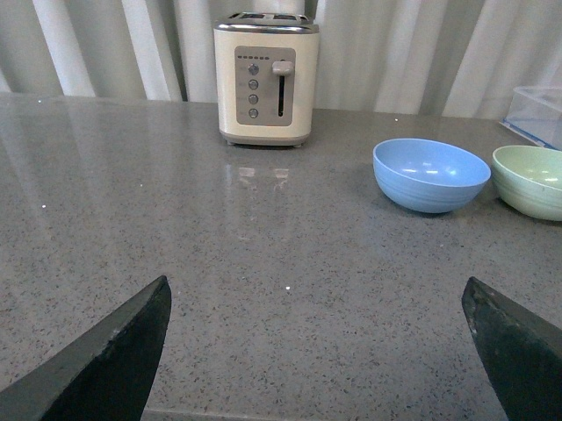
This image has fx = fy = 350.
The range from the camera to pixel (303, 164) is 524 millimeters.
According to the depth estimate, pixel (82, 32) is 727 millimeters from the camera.
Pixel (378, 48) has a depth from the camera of 713 millimeters.
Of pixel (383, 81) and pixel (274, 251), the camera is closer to pixel (274, 251).
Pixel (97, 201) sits 416 millimeters from the camera.
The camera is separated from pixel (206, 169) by 500 millimeters.
